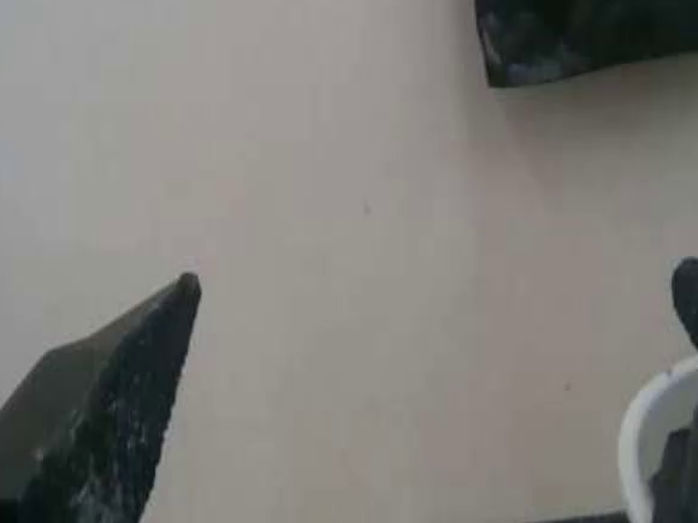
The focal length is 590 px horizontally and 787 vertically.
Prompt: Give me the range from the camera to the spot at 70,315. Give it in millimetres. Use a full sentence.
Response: Measured from the camera, the spot at 70,315 is 558 mm away.

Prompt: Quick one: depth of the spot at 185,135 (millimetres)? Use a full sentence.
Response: The spot at 185,135 appears at a camera distance of 508 mm.

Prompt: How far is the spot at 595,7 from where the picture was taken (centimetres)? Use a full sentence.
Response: In this image, the depth of the spot at 595,7 is roughly 45.5 cm.

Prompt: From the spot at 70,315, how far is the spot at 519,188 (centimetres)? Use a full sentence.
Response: A straight line from the spot at 70,315 to the spot at 519,188 would be 42.7 cm long.

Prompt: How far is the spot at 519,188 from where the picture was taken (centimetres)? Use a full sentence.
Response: The spot at 519,188 lies at roughly 54.7 cm from the camera.

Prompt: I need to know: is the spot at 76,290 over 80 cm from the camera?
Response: no

